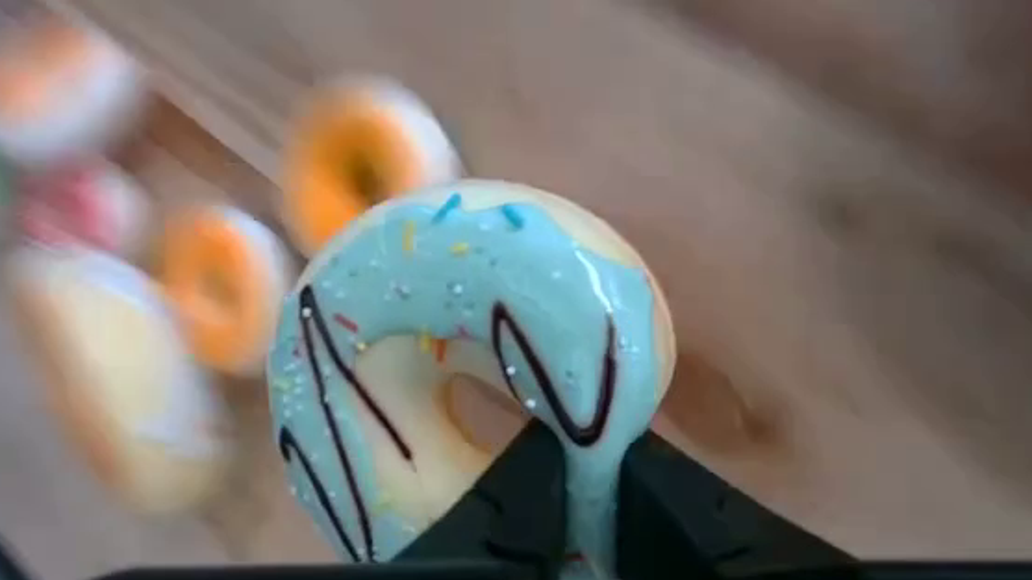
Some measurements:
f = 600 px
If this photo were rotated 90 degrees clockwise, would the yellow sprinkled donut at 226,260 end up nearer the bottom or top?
Top.
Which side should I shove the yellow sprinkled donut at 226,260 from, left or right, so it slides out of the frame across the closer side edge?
Right.
